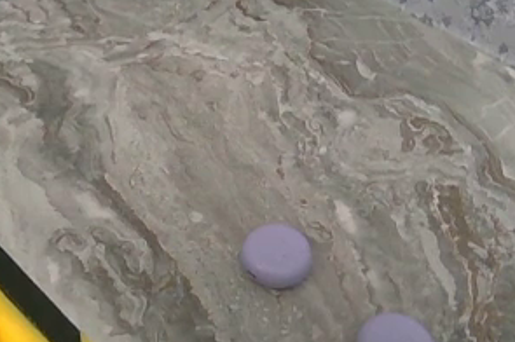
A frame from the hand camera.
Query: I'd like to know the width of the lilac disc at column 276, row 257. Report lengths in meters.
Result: roughly 0.048 m
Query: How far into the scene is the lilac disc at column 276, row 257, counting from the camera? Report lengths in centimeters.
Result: roughly 47.8 cm
